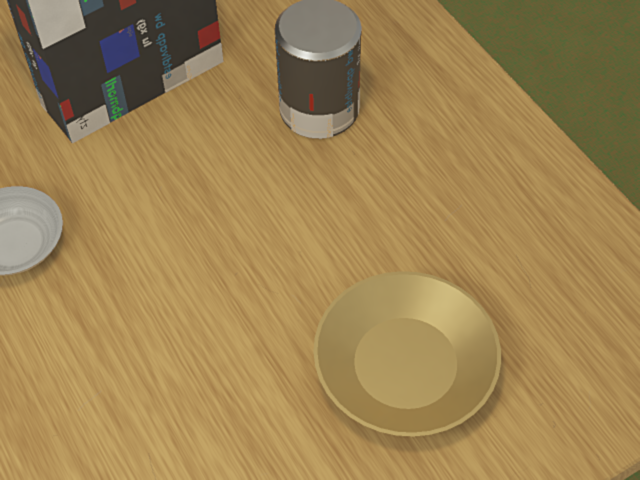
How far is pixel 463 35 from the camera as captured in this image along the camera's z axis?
107.3cm

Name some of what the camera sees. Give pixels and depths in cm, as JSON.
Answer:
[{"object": "plate", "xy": [407, 353], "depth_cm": 86.8}]

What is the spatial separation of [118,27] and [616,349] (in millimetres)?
494

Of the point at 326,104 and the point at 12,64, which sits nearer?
the point at 326,104

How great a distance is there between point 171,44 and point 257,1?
14.6cm

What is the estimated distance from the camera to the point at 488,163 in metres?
0.982

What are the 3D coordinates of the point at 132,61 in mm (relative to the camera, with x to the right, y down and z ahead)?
(-167, -159, 976)

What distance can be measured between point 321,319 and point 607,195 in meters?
0.287

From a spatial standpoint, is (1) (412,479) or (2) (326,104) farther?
(2) (326,104)

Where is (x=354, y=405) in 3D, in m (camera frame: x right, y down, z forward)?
(0.026, 0.125, 0.828)

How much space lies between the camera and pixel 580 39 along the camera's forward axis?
2349 millimetres

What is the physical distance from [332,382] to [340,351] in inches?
1.33

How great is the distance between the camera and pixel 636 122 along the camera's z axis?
2.215 m

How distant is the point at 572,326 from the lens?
2.904ft

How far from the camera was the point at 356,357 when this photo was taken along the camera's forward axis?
867 mm

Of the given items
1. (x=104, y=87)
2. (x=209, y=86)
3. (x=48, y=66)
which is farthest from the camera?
(x=209, y=86)

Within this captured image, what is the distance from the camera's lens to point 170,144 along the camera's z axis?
99.8cm

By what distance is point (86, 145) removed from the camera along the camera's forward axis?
0.999m
